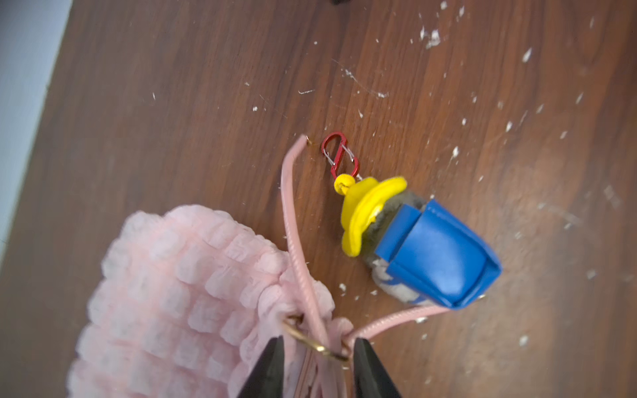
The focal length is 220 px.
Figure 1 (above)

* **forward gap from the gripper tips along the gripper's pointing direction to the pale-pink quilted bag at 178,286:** 3.6 cm
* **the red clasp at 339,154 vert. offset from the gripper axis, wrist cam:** Up 4.3 cm
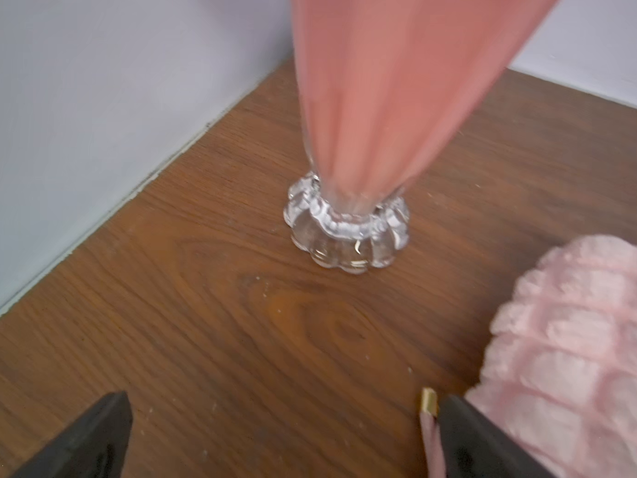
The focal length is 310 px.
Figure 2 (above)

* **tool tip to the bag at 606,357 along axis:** 2.9 cm
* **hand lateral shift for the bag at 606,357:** Right 13.9 cm
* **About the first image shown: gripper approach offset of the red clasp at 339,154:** 11.7 cm
